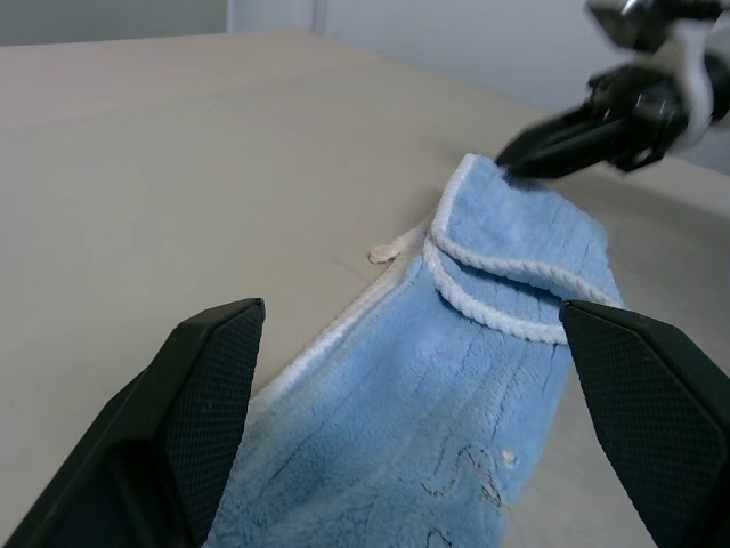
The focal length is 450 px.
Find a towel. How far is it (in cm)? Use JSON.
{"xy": [399, 436], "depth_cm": 15.6}
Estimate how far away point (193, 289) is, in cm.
20.3
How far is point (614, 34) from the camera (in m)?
0.26
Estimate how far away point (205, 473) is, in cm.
7.1
